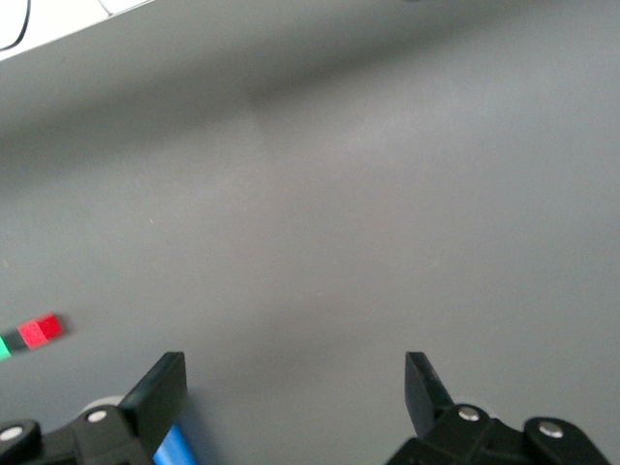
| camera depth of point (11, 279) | 24.7 in. |
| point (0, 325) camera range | 25.2 in. |
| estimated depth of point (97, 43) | 22.4 in. |
